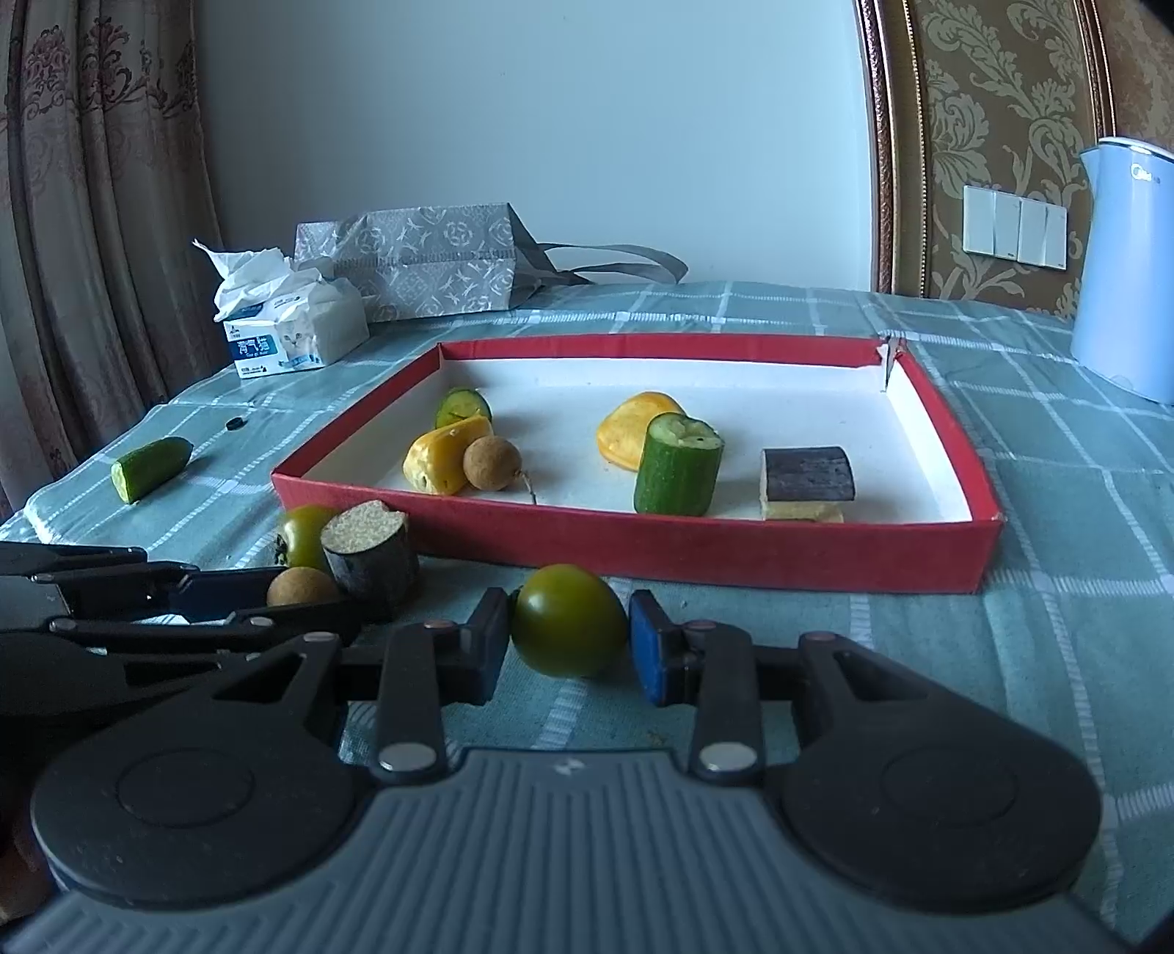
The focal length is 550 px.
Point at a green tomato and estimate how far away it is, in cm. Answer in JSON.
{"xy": [569, 620], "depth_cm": 13.2}
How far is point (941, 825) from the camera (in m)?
0.038
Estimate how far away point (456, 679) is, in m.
0.089
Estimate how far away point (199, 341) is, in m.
0.912
